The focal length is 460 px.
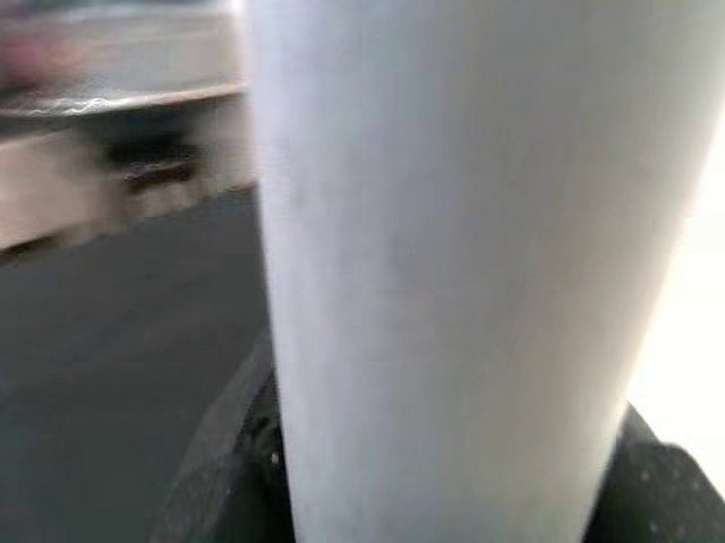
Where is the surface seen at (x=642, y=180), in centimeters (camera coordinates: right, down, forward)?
(2.7, -0.8, 4.5)

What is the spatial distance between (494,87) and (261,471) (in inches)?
2.13

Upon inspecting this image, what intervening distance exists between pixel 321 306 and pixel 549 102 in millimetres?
31

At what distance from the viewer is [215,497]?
0.058 metres

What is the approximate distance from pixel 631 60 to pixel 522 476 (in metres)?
0.048

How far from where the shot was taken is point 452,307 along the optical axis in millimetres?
47

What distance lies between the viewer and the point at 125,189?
34.41 inches

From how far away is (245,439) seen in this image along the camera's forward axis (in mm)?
62

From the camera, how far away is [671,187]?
47mm

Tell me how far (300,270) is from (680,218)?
43 mm

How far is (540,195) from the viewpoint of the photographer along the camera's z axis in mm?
43

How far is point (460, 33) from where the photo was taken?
0.123 feet

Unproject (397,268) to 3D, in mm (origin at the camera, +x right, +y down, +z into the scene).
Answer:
(3, 0, 46)

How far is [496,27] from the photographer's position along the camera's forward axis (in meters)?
0.037

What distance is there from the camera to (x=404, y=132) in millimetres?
41

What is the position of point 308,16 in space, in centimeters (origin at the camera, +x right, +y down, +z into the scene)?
(-0.5, -2.2, 4.1)
